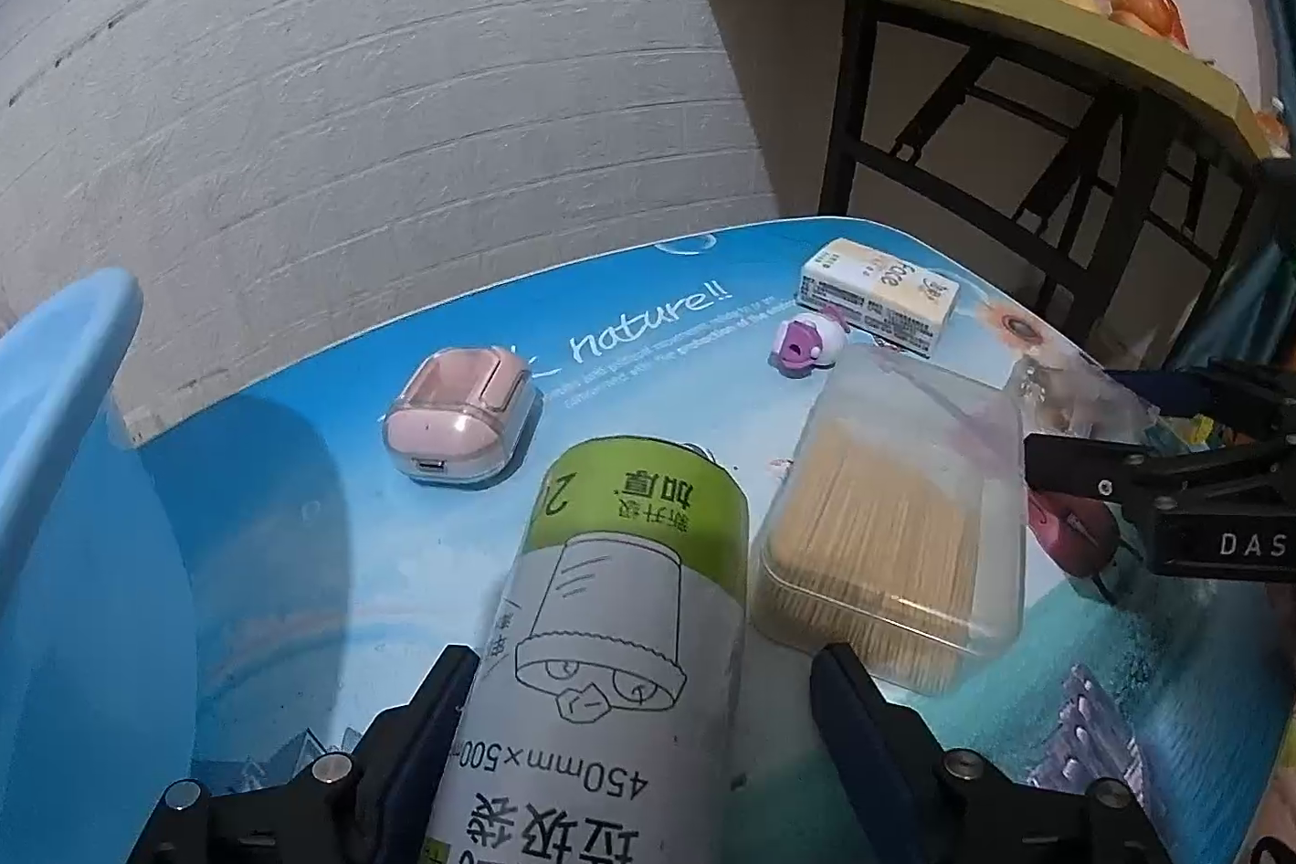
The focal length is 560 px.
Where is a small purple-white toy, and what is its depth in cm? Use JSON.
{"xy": [813, 338], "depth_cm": 18.6}
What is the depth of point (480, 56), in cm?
43.9
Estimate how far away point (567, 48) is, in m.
0.47
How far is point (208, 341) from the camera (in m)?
0.51
